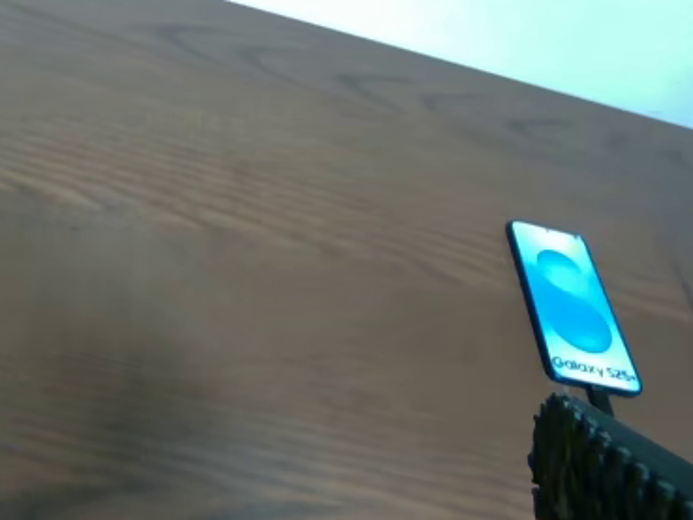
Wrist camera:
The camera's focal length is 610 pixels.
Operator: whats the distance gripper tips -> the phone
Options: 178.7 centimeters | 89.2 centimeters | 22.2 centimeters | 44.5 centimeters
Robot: 44.5 centimeters
